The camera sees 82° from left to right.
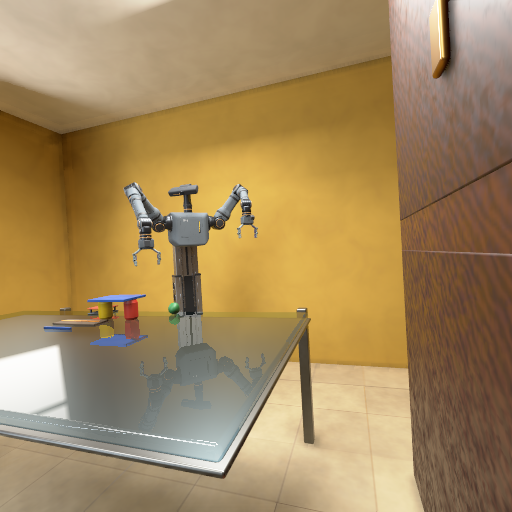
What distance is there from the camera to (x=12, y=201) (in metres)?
3.099

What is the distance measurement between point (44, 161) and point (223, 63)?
245.8cm

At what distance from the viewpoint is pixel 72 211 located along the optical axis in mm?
3653

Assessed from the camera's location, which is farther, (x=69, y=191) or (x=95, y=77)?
(x=69, y=191)

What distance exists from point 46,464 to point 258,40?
3.079 m

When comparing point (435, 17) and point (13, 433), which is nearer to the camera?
point (13, 433)

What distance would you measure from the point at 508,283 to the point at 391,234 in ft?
7.465

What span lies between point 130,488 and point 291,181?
2.484m

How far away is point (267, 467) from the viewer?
1.471 meters

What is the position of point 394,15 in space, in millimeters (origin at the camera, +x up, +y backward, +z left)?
(984, -1204, -567)

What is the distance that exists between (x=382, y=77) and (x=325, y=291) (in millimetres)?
1940

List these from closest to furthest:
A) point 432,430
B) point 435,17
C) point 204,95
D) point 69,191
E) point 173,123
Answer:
point 435,17 → point 432,430 → point 204,95 → point 173,123 → point 69,191

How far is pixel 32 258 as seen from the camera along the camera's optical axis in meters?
3.263

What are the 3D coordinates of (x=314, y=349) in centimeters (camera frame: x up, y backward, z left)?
(-88.6, -278.8, -55.4)

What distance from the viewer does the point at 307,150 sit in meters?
2.760

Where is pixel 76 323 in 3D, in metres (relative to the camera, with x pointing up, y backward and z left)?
(-0.322, -1.403, 0.856)

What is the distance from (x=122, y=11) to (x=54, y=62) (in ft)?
2.865

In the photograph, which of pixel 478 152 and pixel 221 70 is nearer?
pixel 478 152

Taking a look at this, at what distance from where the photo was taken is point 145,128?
3.297m

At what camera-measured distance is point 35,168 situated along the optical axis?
3347 mm

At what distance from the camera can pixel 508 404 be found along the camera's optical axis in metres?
0.462

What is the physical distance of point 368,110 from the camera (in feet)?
8.498

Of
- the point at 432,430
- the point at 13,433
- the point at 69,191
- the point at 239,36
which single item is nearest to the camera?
the point at 13,433
